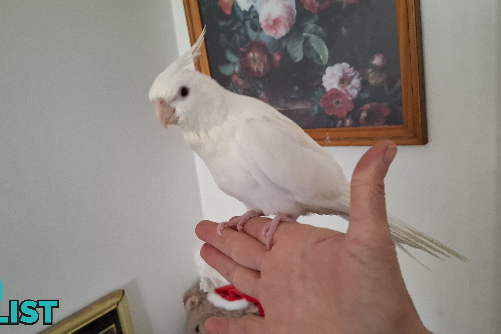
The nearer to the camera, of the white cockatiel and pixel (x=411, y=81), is the white cockatiel.
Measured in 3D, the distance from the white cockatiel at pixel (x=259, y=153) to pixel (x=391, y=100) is 17 cm.
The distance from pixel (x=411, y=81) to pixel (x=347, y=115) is 7 cm.
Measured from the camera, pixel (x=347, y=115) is 41 cm away.
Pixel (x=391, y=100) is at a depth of 37 cm.
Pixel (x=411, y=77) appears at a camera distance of 36 cm.
